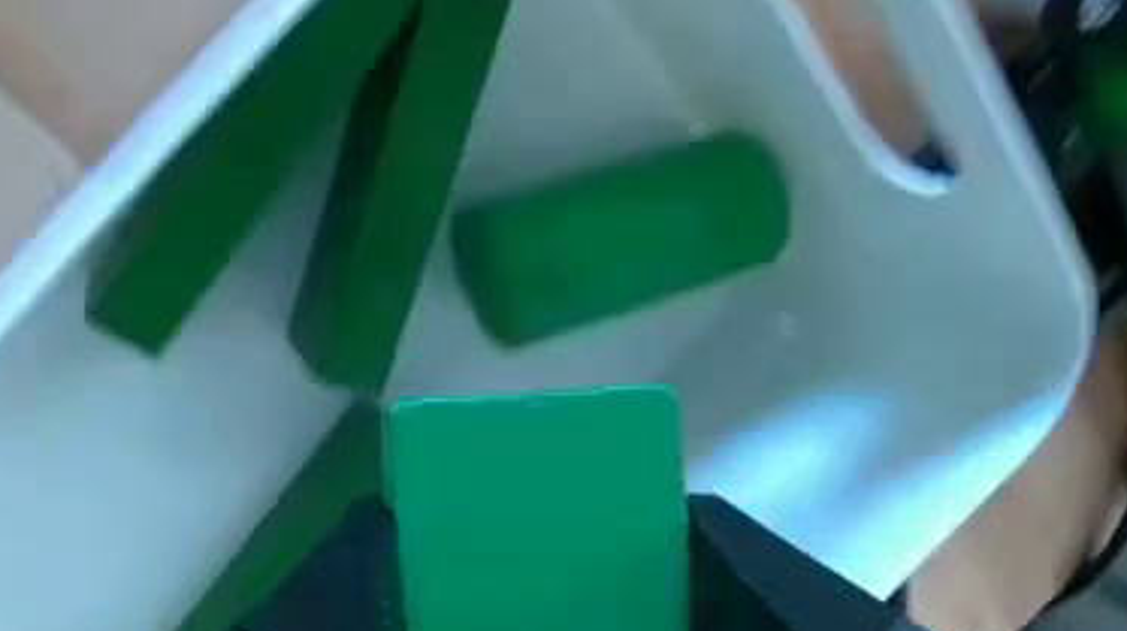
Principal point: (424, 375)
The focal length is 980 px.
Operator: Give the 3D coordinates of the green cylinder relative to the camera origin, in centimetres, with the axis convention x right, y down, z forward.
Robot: (3.5, -2.9, 19.1)
